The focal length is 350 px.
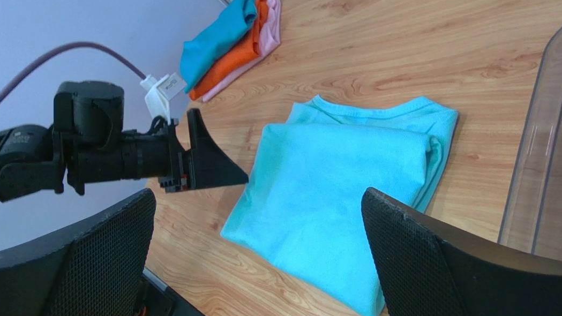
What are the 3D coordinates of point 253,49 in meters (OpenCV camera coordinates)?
(-0.057, -0.219, 0.690)

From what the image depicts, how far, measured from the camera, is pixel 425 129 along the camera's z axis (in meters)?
0.363

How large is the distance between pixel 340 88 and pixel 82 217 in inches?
26.08

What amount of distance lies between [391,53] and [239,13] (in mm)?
362

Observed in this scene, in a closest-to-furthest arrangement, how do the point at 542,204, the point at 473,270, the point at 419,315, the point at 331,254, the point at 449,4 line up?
the point at 473,270
the point at 419,315
the point at 542,204
the point at 331,254
the point at 449,4

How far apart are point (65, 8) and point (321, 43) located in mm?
595

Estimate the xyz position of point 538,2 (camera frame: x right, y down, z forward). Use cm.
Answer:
(26.5, -16.0, 36.7)

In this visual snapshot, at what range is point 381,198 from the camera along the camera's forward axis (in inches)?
5.17

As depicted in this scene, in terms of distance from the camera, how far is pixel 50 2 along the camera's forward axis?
0.731m

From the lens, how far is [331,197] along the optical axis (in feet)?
1.248

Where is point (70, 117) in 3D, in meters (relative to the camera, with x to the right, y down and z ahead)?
(-0.226, -0.044, 0.357)

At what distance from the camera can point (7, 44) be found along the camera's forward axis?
68.9cm

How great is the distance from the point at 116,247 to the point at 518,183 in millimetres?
223

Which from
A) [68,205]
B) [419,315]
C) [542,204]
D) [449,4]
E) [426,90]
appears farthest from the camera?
[68,205]

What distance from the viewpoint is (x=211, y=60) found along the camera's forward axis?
0.714 meters

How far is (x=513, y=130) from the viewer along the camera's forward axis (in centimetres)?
32.0

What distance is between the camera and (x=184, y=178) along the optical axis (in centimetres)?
42.8

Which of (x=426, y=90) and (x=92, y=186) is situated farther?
(x=92, y=186)

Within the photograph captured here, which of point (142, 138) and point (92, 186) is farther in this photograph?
point (92, 186)

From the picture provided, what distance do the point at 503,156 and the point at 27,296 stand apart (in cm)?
35.4

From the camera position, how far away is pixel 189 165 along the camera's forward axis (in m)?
0.430

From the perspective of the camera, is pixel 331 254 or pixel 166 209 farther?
pixel 166 209

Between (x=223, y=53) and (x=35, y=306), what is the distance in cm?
70.2
